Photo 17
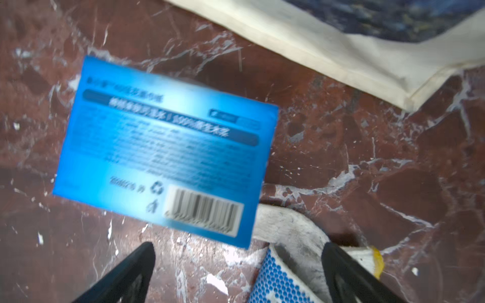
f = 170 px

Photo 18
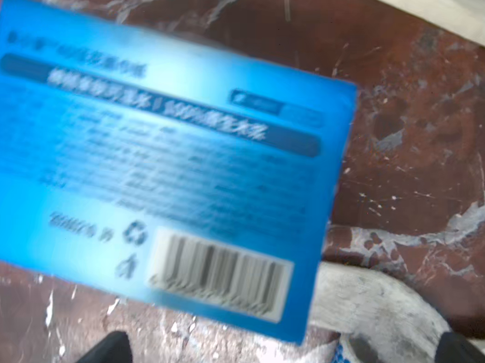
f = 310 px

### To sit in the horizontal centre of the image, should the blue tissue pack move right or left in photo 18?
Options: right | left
right

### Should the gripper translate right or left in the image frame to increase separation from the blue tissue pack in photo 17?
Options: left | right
right

